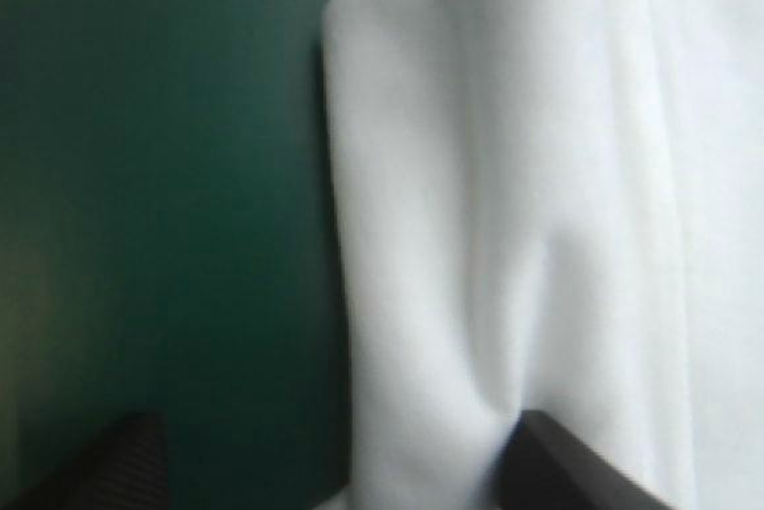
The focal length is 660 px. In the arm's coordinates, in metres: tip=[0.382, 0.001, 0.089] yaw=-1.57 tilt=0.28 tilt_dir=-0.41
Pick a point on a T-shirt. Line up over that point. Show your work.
T-shirt: at (511, 237)
Going straight down, the gripper lands at: (337, 444)
Error right in the image ≈ 0.032 m
Error up in the image ≈ 0.039 m
Image right, in the arm's axes = (cos(yaw), sin(yaw)) = (cos(-1.57), sin(-1.57)) = (0.001, -1.000)
Image up, in the arm's axes = (-sin(yaw), cos(yaw)) = (1.000, 0.001)
Move = error right * image right + error up * image up = 0.032 * (0.001, -1.000) + 0.039 * (1.000, 0.001) = (0.039, -0.032) m
Goal = tip + move = (0.382, 0.001) + (0.039, -0.032) = (0.421, -0.031) m
Length of the move = sqrt(0.039^2 + (-0.032)^2) = 0.050 m
Lined up already (within 0.02 m)? 0.050 >= 0.02, so no
